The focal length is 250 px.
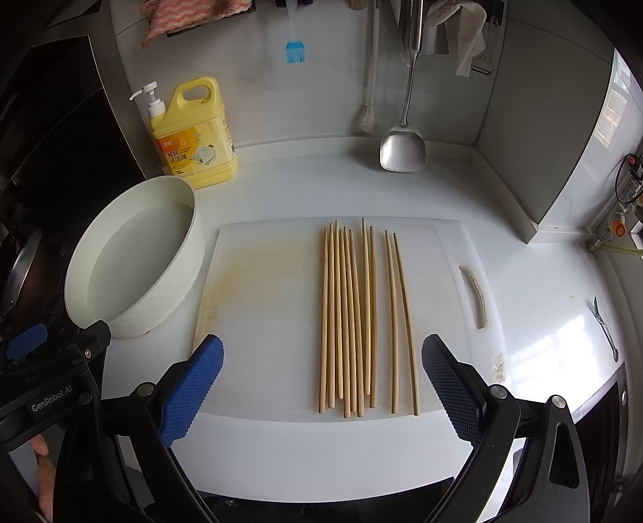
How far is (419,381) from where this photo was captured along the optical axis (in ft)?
0.781

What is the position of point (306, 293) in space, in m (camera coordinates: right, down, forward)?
(-0.021, 0.024, 0.299)

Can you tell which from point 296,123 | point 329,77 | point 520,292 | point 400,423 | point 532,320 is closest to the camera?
point 400,423

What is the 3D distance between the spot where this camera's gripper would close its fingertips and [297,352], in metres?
0.144

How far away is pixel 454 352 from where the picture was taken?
0.829ft

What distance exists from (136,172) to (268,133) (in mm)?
293

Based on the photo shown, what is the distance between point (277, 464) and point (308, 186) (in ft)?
1.371

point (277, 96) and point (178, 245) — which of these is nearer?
point (178, 245)

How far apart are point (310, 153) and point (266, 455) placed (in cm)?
52.1

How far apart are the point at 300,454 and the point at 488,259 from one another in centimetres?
37.8

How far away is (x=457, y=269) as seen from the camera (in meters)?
0.313

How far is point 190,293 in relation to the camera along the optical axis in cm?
31.2

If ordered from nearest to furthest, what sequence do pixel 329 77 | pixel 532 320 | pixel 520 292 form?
pixel 532 320, pixel 520 292, pixel 329 77

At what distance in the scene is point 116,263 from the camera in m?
0.321

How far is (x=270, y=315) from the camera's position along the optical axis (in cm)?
28.5

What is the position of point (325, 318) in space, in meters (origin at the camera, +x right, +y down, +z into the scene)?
(0.002, 0.050, 0.277)

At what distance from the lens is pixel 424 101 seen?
1.263 feet

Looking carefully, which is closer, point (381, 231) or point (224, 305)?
point (224, 305)

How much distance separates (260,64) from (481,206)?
49.2 centimetres

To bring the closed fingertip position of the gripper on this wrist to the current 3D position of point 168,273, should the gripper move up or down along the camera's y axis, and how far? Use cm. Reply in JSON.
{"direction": "up", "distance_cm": 3.8}

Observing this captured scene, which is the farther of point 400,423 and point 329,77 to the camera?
point 329,77

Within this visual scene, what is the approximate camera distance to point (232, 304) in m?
0.294

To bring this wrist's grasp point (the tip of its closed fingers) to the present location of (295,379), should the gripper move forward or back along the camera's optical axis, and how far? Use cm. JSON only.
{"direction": "forward", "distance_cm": 11.6}

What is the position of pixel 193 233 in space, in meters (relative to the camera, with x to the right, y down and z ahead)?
(-0.166, -0.051, 0.283)

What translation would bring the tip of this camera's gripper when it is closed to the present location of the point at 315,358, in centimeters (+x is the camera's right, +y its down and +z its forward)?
(-0.9, 5.4, 12.8)

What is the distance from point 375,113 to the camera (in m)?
0.406

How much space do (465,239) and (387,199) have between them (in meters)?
0.147
